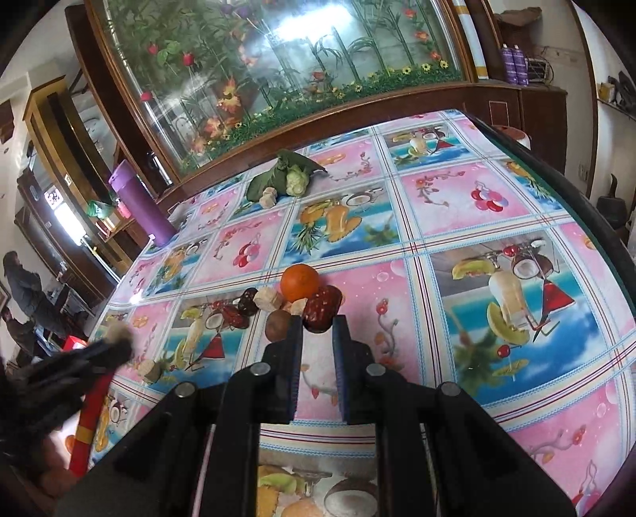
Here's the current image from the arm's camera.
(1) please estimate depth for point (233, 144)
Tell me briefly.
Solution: About 1188 mm from the camera.
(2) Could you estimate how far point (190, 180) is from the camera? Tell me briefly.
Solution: Somewhere near 1295 mm.
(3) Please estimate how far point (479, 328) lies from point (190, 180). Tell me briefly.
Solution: 1549 mm
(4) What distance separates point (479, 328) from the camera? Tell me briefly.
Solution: The camera is 129 mm from point (479, 328).
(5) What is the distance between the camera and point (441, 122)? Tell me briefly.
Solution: Roughly 345 mm from the viewpoint.
